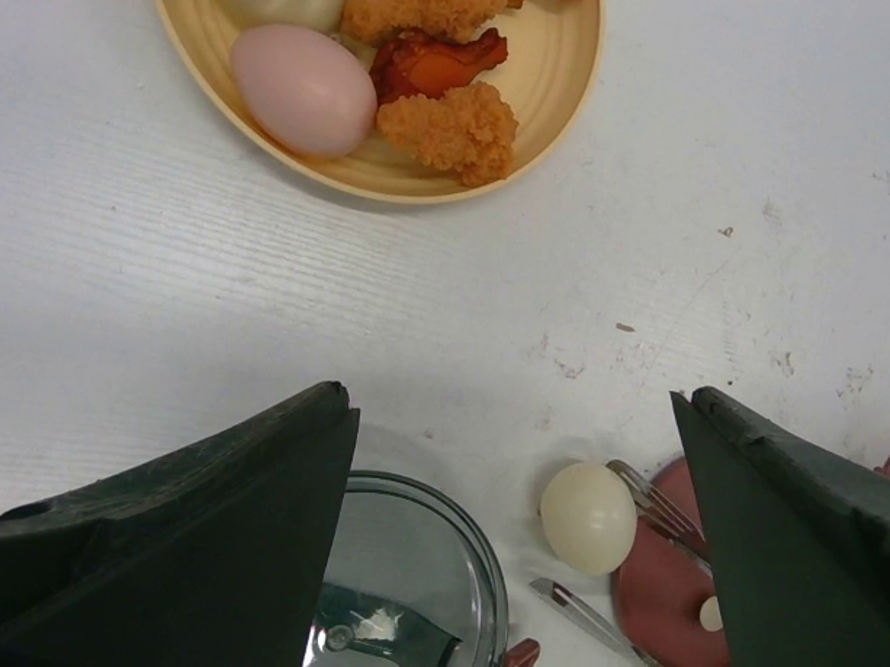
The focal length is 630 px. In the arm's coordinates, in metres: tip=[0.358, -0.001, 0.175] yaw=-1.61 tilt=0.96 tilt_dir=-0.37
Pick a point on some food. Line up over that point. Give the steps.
Food: at (455, 130)
Going straight down, the gripper lands at: (382, 360)
Error right in the image ≈ 0.021 m
Error up in the image ≈ 0.101 m
Image right, in the arm's axes = (cos(yaw), sin(yaw)) = (cos(-1.61), sin(-1.61)) = (-0.039, -0.999)
Image up, in the arm's axes = (-sin(yaw), cos(yaw)) = (0.999, -0.039)
Move = error right × image right + error up × image up = 0.021 × (-0.039, -0.999) + 0.101 × (0.999, -0.039) = (0.100, -0.025) m
Target = tip + move = (0.358, -0.001) + (0.100, -0.025) = (0.458, -0.026) m
Distance to move = √(0.100² + (-0.025)²) = 0.103 m
Lined up to begin with (within 0.02 m)? 0.103 ≥ 0.02, so no
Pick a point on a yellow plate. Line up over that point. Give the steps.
Yellow plate: at (553, 28)
Going straight down, the gripper lands at: (382, 360)
Error right in the image ≈ 0.082 m
Error up in the image ≈ 0.170 m
Image right, in the arm's axes = (cos(yaw), sin(yaw)) = (cos(-1.61), sin(-1.61)) = (-0.039, -0.999)
Image up, in the arm's axes = (-sin(yaw), cos(yaw)) = (0.999, -0.039)
Move = error right × image right + error up × image up = 0.082 × (-0.039, -0.999) + 0.170 × (0.999, -0.039) = (0.167, -0.089) m
Target = tip + move = (0.358, -0.001) + (0.167, -0.089) = (0.525, -0.090) m
Distance to move = √(0.167² + (-0.089)²) = 0.189 m
Lined up to begin with (within 0.02 m)? 0.189 ≥ 0.02, so no
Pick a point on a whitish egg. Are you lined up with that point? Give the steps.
Whitish egg: at (587, 510)
Going straight down, the gripper lands at: (382, 360)
Error right in the image ≈ 0.098 m
Error up in the image ≈ -0.075 m
Image right, in the arm's axes = (cos(yaw), sin(yaw)) = (cos(-1.61), sin(-1.61)) = (-0.039, -0.999)
Image up, in the arm's axes = (-sin(yaw), cos(yaw)) = (0.999, -0.039)
Move = error right × image right + error up × image up = 0.098 × (-0.039, -0.999) + (-0.075) × (0.999, -0.039) = (-0.079, -0.095) m
Target = tip + move = (0.358, -0.001) + (-0.079, -0.095) = (0.279, -0.096) m
Distance to move = √((-0.079)² + (-0.095)²) = 0.124 m
Lined up (within 0.02 m)? 0.124 ≥ 0.02, so no
